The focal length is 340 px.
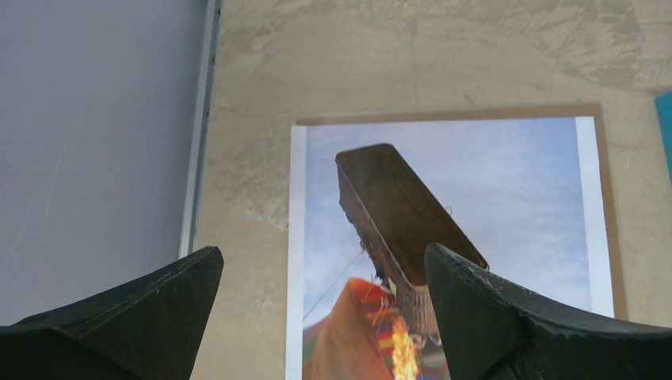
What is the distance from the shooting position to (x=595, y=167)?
322mm

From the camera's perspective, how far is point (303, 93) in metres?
0.372

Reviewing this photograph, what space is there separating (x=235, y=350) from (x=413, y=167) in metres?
0.259

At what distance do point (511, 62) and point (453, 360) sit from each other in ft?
1.084

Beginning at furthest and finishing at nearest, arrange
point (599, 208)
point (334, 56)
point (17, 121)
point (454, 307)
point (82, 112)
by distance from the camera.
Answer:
point (334, 56) > point (599, 208) > point (82, 112) > point (17, 121) > point (454, 307)

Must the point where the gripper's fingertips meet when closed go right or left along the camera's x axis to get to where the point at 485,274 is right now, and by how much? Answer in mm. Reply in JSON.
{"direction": "right", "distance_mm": 53}

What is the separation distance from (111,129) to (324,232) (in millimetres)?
220

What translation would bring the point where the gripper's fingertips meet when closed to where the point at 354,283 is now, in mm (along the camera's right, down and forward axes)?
(21, 64, 186)

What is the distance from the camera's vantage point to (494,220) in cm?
32.6

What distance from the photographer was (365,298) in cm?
33.1

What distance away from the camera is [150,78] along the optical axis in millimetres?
356

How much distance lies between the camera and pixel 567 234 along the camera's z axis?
0.316 meters

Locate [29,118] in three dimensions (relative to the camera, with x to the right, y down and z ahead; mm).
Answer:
(-221, -53, 239)

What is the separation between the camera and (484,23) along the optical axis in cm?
35.6

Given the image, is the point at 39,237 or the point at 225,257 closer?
the point at 39,237

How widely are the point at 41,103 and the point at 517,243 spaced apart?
0.410 meters

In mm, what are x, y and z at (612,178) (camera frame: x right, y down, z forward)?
(257, -14, 319)

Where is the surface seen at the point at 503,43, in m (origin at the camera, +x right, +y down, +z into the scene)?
(0.169, -0.156, 0.350)

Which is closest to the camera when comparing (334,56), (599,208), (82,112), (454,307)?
(454,307)

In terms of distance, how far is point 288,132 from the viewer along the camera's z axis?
0.368m

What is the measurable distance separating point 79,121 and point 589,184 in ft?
1.499

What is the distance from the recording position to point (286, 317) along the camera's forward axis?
0.342m

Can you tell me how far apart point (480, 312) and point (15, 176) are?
0.986 feet

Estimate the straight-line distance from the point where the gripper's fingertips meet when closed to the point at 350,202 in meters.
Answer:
0.199

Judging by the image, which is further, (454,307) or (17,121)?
(17,121)

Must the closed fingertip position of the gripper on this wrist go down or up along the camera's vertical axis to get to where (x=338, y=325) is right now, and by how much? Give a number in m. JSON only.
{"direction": "down", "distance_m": 0.104}

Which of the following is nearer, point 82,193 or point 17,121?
point 17,121
